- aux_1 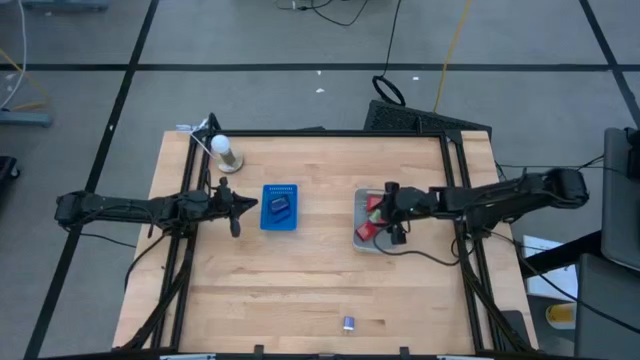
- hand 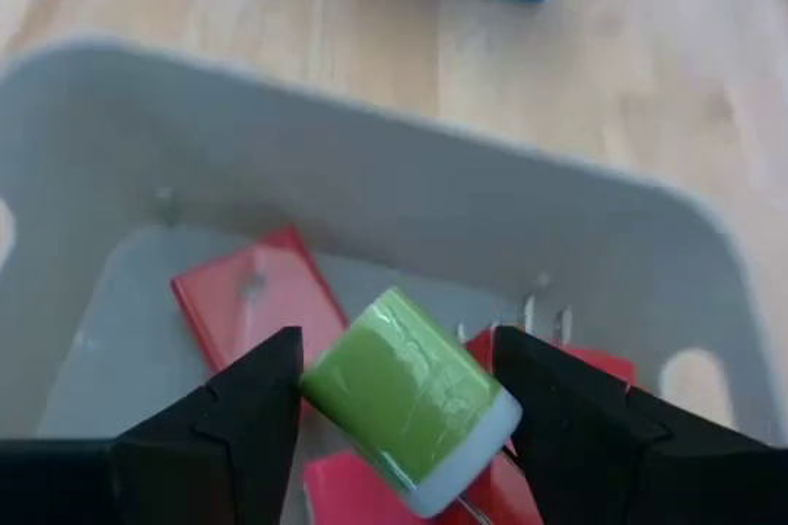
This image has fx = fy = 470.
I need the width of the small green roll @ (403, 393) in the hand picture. The real-world width of the small green roll @ (403, 393) in the hand picture is close to 1.3 inches.
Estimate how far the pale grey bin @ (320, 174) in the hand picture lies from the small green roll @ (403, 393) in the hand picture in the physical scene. A straight line from the small green roll @ (403, 393) in the hand picture to the pale grey bin @ (320, 174) in the hand picture would be 3.6 inches long.
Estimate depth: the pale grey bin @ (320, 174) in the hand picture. From where the picture was taken, the pale grey bin @ (320, 174) in the hand picture is about 6.1 inches away.
